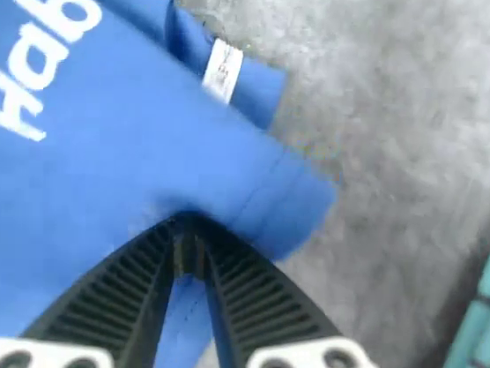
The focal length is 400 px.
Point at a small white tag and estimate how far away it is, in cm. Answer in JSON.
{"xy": [225, 62], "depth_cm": 12.9}
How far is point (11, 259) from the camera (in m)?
0.128
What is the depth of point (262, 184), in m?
0.123
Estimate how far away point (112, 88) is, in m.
0.116
